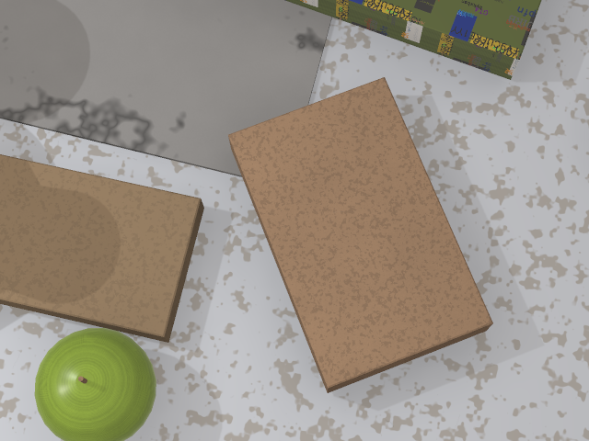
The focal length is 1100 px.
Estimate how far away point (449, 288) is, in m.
0.582
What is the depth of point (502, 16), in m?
0.618
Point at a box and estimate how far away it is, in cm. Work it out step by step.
Location: (358, 234)
Endpoints: (310, 104), (411, 361)
Size in pixels = sqrt((411 - 310)^2 + (361 - 104)^2) = 276 px
Actual size: about 15.1 cm
Depth = focal length * actual size / size in pixels = 1100 * 15.1 / 276 = 60.2 cm
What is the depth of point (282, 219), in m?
0.593
